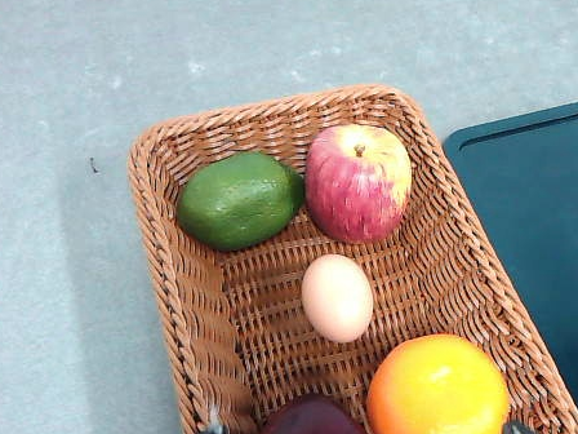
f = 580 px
Moving the basket at 186,315 which way, left or right, would make it less off-centre in the picture?
A: right B: left
Answer: A
If the gripper is at the image centre, which way, left or right, must it move in the image to get away from the basket at 186,315?
A: left B: right
Answer: B
